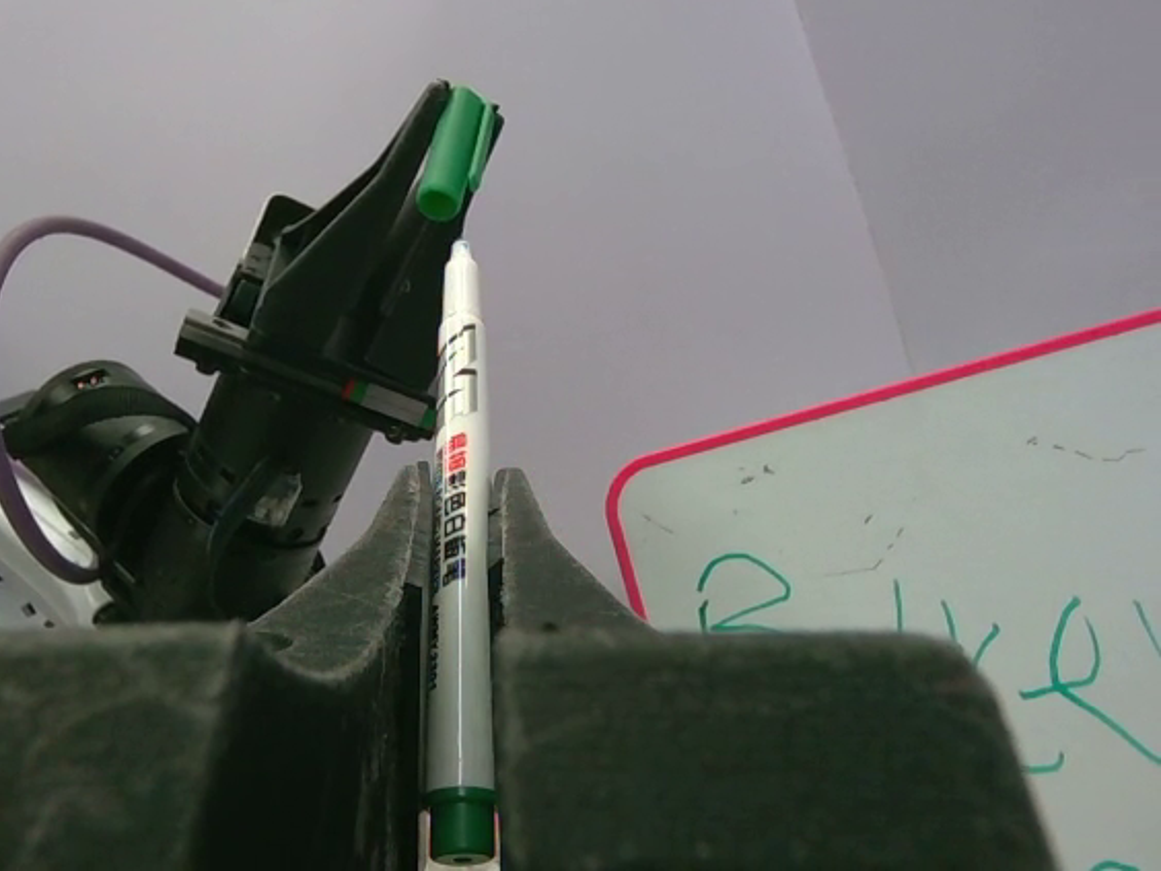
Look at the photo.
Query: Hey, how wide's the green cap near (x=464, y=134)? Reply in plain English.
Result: Side to side, the width of the green cap near (x=464, y=134) is about 0.5 inches.
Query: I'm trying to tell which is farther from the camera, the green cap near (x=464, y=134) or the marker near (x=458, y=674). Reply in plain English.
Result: From the camera's viewpoint, the farther of the green cap near (x=464, y=134) and the marker near (x=458, y=674) is the green cap.
